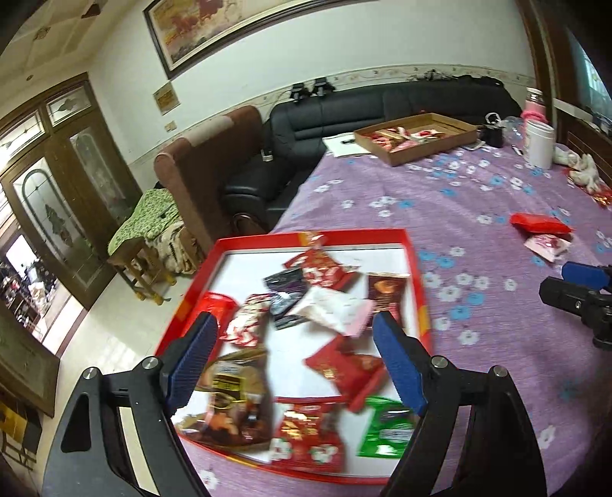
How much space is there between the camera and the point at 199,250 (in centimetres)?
147.3

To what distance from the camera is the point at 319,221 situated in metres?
0.364

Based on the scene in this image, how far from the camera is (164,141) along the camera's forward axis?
2.123 metres

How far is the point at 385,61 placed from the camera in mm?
1133

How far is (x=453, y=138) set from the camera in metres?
0.419

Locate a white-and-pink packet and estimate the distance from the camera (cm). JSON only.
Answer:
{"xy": [333, 310], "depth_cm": 19.5}

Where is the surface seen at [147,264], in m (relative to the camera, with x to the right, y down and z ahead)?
(-1.217, 0.112, 1.682)

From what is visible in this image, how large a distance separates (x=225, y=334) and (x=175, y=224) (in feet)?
4.907

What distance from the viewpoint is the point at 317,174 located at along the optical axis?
49.2 cm

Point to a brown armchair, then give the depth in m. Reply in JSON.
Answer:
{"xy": [207, 161], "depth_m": 1.215}

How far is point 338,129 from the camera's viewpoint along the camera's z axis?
1.340 meters

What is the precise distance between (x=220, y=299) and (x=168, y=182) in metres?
1.128

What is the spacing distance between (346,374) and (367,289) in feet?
0.325

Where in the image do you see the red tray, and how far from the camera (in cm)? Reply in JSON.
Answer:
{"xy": [363, 231], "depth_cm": 27.6}

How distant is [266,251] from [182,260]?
1427mm

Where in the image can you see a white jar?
(539, 143)

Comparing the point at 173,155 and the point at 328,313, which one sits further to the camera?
the point at 173,155

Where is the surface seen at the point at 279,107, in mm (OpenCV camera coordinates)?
(-111, -1031, 1472)

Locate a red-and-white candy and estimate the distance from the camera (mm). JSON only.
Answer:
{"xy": [247, 321], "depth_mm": 228}

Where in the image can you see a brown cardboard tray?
(417, 138)

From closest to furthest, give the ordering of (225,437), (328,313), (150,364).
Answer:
(150,364) < (225,437) < (328,313)

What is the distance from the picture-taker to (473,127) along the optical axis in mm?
417

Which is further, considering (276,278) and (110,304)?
(110,304)
